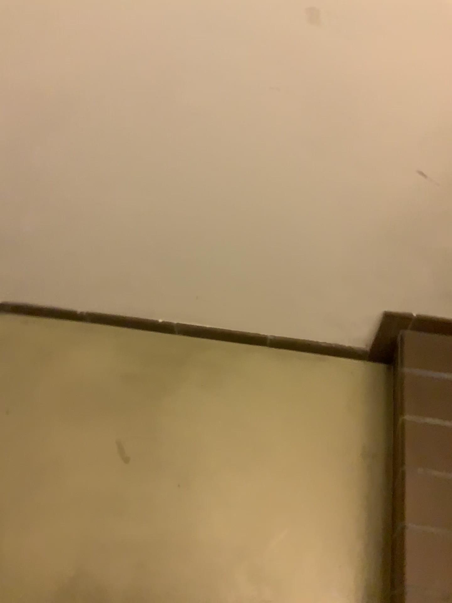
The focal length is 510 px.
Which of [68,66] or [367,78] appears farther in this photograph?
[68,66]

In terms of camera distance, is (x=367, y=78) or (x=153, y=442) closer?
(x=367, y=78)

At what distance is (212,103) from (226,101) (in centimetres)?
2

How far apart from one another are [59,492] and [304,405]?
2.04ft

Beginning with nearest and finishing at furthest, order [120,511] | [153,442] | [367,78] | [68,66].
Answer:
[367,78] → [68,66] → [120,511] → [153,442]

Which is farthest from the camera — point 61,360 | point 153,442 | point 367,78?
point 61,360

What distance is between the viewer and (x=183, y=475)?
3.91ft

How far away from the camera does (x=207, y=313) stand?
4.21 ft

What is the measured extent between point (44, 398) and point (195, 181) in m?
0.76

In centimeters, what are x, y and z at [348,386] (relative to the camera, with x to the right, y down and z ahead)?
(32, 23, 129)

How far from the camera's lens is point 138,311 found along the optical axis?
4.37ft

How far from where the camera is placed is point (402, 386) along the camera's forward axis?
1091mm

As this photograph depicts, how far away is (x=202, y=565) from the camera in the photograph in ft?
3.58

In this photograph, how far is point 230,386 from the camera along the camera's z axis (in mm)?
1312

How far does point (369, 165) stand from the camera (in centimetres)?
79

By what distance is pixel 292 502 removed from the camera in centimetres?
115

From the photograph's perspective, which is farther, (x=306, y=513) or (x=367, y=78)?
(x=306, y=513)

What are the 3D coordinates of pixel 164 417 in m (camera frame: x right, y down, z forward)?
(-0.15, 0.31, 1.27)

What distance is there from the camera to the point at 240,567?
1083 millimetres

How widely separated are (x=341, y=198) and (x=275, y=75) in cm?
26

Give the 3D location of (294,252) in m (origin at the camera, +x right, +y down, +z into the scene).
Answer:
(0.14, -0.09, 1.01)

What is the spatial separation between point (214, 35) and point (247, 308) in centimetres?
69

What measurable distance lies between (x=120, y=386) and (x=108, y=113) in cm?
75
